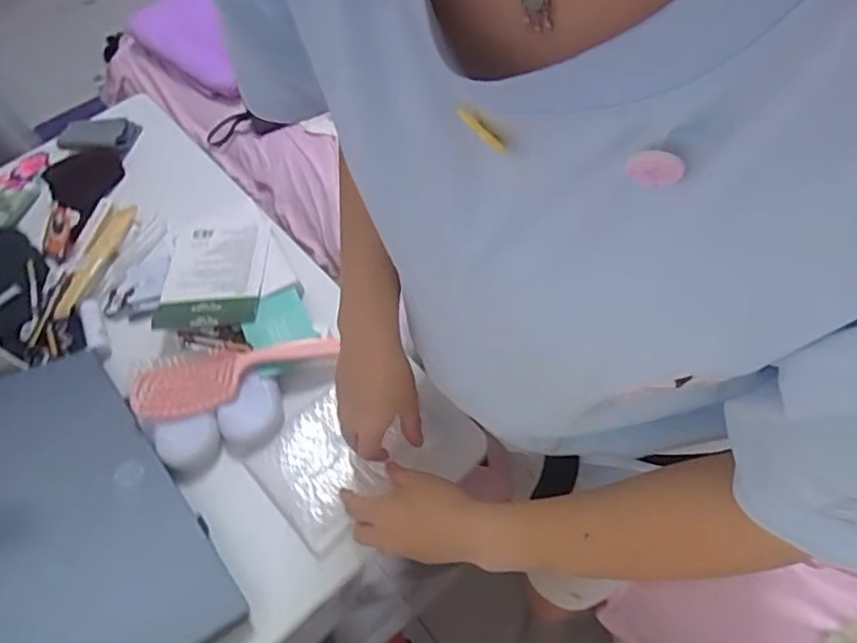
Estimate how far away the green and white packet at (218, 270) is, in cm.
69.2
